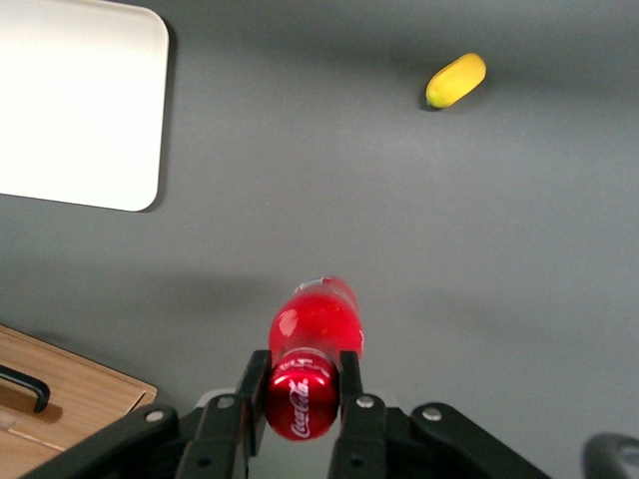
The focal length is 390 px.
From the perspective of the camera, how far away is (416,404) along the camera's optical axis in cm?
61.7

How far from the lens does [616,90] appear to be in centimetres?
54.9

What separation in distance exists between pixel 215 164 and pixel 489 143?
39.3 centimetres

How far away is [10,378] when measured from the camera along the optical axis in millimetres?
440

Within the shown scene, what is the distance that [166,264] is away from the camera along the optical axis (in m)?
0.56

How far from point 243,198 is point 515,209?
40.2cm

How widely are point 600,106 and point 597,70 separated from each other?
5.0cm

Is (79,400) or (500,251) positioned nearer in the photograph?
(79,400)

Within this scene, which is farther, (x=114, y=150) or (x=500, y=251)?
(x=500, y=251)

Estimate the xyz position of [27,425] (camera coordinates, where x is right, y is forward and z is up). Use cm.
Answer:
(-33.5, 43.1, -21.0)

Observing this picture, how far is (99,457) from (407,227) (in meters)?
0.52

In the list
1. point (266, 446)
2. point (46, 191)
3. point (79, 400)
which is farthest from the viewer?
point (266, 446)

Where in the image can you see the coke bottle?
(312,338)

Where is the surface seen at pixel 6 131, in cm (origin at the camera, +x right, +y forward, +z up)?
(-43.3, 51.9, 14.8)

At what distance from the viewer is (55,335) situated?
570mm

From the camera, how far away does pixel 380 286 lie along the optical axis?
1.905 feet

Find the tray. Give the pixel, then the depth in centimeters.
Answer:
(80, 106), 51.8 centimeters

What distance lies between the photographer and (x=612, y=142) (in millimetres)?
561

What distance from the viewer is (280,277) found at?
0.57 metres
